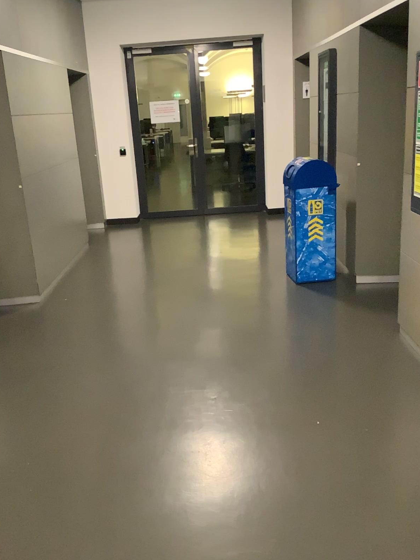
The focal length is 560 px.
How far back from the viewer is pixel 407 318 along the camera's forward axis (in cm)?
371

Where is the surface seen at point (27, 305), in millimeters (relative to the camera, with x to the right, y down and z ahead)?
(-1583, 218, 4842)

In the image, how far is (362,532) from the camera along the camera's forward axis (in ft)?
6.89

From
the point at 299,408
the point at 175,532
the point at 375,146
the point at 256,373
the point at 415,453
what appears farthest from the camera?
the point at 375,146

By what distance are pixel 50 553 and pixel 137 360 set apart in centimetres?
162

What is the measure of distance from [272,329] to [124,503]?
195cm

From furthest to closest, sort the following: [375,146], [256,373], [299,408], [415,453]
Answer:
[375,146] → [256,373] → [299,408] → [415,453]

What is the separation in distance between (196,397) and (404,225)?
176cm

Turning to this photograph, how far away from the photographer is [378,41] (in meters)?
4.32

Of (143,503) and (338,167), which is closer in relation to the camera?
(143,503)

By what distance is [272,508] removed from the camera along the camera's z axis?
225 cm

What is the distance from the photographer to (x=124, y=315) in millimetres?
4422

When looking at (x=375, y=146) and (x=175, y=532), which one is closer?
(x=175, y=532)

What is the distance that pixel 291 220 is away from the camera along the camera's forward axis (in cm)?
491

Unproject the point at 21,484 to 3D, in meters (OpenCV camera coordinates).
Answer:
(-0.83, 0.90, 2.48)

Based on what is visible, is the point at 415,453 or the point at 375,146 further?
the point at 375,146

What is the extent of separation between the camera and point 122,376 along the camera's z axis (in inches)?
135

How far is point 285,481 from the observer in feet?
7.89

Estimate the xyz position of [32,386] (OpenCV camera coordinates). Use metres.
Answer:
(-1.07, 0.64, 3.37)

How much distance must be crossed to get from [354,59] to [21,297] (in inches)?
134

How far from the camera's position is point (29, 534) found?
7.17 ft

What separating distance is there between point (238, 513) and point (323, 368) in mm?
1334

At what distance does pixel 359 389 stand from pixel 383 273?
1944mm
